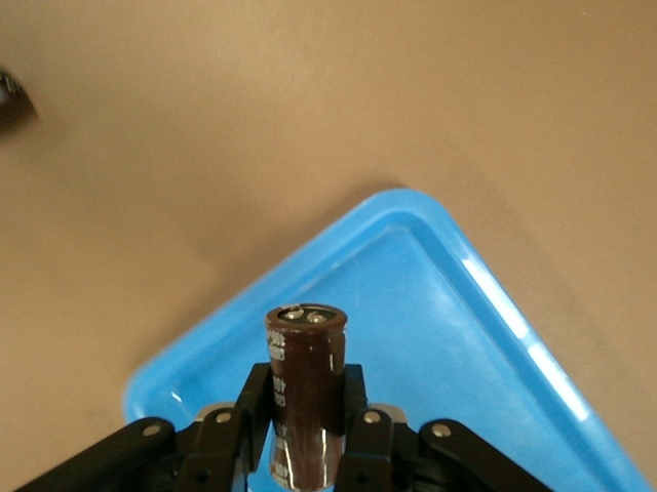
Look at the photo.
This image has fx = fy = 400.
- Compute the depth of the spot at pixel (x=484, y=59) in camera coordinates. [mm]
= 265
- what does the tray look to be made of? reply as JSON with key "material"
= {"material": "plastic"}
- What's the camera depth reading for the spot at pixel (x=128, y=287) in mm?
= 300
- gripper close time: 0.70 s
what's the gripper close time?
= The gripper close time is 0.70 s.
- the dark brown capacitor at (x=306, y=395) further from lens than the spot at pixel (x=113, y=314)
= nope
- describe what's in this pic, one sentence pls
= A black gripper holds a brown cylindrical capacitor upright over a blue tray on a tan surface.
